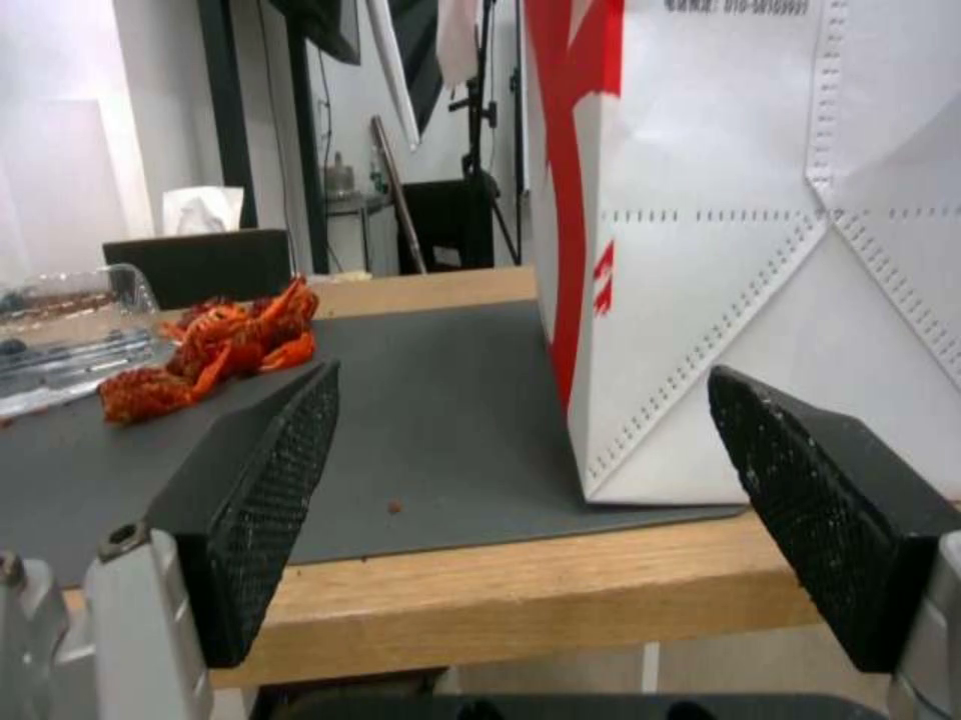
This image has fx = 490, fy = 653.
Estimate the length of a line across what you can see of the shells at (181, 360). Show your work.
Physical size ~ 22.4 cm
Edges: (99, 393), (316, 309)
Size in pixels = sqrt((316 - 99)**2 + (393 - 309)**2) = 233 px
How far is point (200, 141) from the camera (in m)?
0.92
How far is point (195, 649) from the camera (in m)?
0.07
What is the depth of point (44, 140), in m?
0.73
